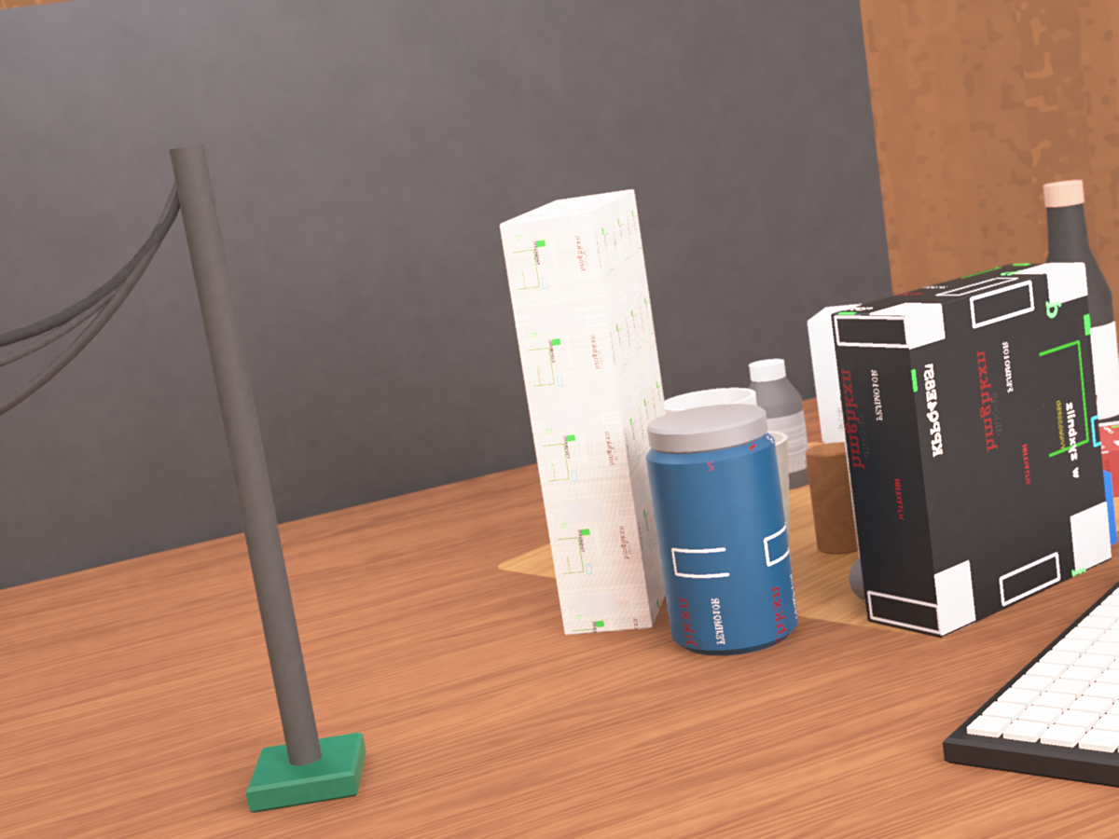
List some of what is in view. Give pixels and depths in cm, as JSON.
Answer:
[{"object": "cylinder", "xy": [831, 498], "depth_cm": 116.7}]

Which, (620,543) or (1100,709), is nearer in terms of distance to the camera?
(1100,709)

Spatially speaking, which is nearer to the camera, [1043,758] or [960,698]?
[1043,758]

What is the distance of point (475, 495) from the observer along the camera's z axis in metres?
1.546

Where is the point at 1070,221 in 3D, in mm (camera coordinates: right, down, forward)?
(410, -159, 1278)

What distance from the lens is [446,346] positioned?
1.611 meters

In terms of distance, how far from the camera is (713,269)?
1713mm

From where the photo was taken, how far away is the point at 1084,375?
103.9cm

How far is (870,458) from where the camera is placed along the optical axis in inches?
38.82

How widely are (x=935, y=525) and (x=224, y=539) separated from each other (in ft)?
2.586

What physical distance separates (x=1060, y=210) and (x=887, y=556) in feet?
1.407

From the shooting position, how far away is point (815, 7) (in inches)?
67.76

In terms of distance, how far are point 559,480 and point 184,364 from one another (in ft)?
1.911

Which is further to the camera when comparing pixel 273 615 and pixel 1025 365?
pixel 1025 365

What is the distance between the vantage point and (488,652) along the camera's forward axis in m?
1.080

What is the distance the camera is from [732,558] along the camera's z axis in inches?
38.70

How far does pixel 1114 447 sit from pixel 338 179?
766mm

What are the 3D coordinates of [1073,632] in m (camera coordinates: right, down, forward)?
(0.292, 0.121, 0.904)
